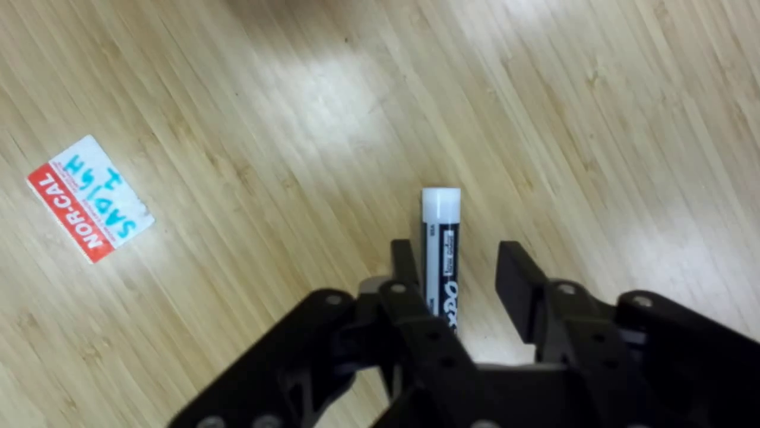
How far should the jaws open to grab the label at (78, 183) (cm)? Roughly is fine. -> about 5 centimetres
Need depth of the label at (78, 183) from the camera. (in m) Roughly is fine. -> about 0.21 metres
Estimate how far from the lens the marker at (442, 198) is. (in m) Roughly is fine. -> about 0.20 metres
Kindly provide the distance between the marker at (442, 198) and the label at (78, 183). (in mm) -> about 174 millimetres
